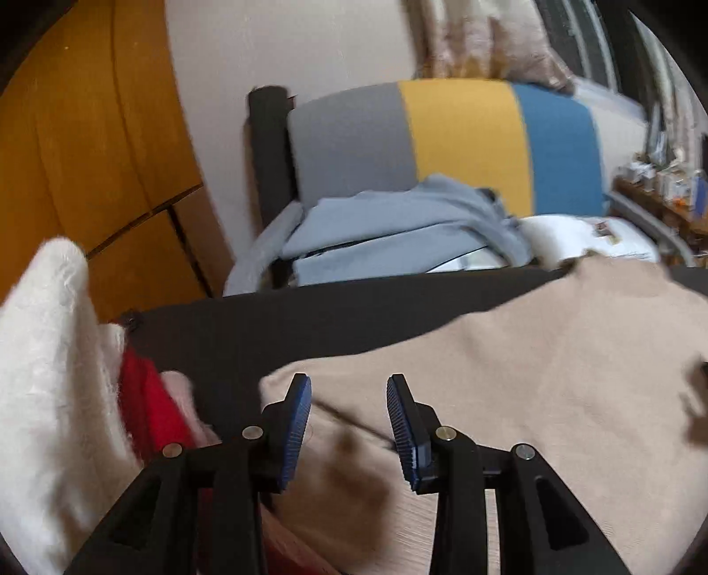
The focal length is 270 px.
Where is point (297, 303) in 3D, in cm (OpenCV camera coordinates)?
(-7.0, -0.6, 36.4)

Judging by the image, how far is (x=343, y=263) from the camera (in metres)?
0.558

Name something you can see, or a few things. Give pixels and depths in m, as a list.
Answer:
- dark table (336, 318): 0.323 m

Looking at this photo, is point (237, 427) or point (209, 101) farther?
point (209, 101)

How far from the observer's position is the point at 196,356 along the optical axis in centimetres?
31.8

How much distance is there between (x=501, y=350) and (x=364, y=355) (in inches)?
4.91

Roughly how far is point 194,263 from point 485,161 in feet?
3.574

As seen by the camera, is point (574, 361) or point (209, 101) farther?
point (209, 101)

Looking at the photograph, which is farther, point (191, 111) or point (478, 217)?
point (191, 111)

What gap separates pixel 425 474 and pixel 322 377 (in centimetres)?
16.5

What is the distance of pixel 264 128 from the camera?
776 mm

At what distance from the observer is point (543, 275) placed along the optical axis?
0.991 ft

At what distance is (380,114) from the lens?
26.46 inches

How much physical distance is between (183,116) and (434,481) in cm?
143.9

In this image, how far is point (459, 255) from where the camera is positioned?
54.9cm

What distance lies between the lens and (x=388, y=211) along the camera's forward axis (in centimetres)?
62.4

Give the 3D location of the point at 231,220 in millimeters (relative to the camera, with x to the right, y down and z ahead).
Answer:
(-572, -421, 1192)

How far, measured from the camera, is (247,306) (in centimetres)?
38.5
